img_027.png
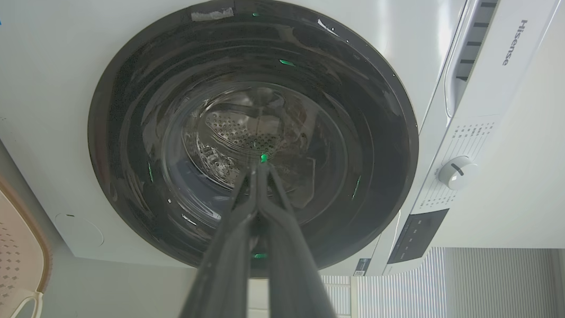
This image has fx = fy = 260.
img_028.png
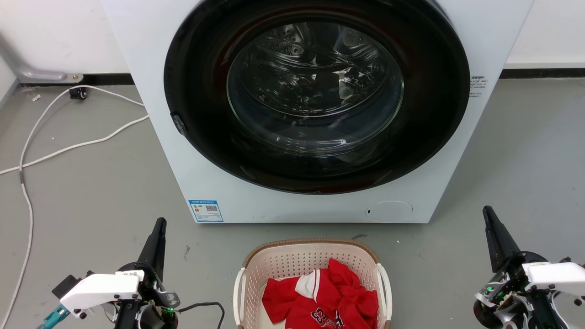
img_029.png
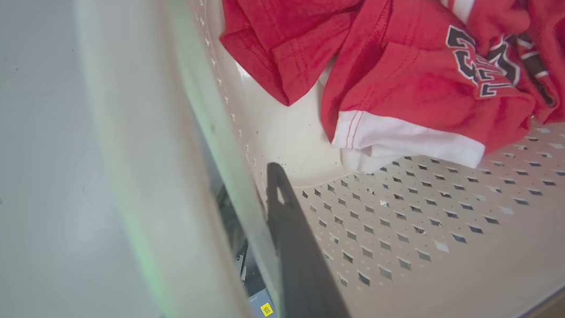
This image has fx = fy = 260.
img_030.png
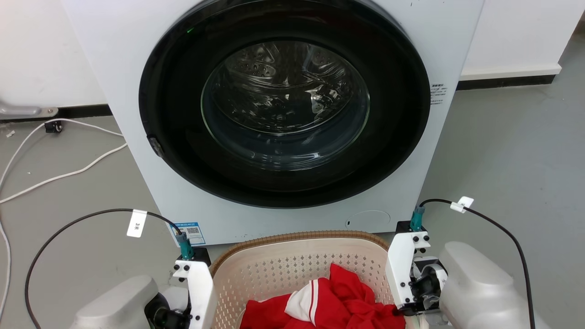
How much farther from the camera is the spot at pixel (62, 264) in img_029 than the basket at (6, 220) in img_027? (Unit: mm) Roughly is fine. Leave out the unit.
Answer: 82
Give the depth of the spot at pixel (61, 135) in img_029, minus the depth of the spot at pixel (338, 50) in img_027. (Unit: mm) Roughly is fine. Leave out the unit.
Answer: 67
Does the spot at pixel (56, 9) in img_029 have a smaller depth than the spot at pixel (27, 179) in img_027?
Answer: yep
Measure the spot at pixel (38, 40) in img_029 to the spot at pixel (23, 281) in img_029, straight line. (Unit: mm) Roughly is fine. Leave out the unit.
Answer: 441
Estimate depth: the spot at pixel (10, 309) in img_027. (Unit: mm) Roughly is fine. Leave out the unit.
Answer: 360
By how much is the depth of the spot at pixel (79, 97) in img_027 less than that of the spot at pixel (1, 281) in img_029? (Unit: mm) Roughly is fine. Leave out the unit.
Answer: 61
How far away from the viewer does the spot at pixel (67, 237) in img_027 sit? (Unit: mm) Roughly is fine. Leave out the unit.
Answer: 555
